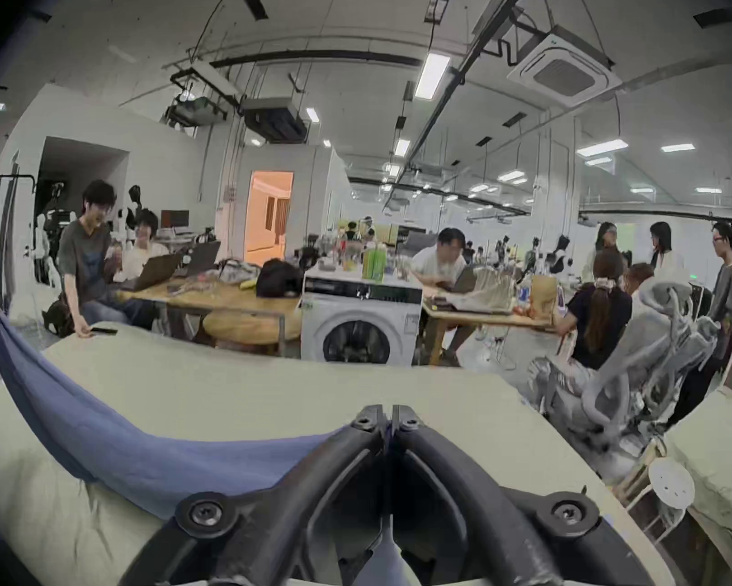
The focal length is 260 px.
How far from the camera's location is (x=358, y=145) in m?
7.615

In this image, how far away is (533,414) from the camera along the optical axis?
68.1 cm

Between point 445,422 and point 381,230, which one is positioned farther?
point 381,230

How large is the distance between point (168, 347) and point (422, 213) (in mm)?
7896

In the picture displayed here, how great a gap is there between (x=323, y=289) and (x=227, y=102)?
5924 millimetres

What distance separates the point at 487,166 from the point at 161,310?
30.199 feet

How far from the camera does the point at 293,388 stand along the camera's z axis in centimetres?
77.2

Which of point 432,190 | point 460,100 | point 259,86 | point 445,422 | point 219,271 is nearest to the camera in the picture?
point 445,422

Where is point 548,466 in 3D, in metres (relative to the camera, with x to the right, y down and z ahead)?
(0.464, 0.452, 0.449)

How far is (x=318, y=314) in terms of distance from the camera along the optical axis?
1.234 metres

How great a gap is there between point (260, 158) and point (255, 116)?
1378 millimetres

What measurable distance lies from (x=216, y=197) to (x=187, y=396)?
5802 millimetres

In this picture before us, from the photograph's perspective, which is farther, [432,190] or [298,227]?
[432,190]

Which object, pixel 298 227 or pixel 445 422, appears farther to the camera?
pixel 298 227

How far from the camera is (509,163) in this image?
20.805 feet

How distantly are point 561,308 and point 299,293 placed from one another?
56.02 inches

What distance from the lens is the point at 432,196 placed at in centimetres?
769.6

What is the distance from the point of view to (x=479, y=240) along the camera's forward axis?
7.375 m

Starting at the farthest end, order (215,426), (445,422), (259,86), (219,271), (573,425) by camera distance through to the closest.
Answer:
(259,86) → (219,271) → (573,425) → (445,422) → (215,426)

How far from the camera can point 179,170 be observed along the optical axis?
4.249m

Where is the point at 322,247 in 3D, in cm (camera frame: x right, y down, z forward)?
(-44.8, -45.8, 256.9)

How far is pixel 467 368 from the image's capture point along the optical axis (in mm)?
2189

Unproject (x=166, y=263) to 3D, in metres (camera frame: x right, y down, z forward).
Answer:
(-1.026, -0.155, 1.063)
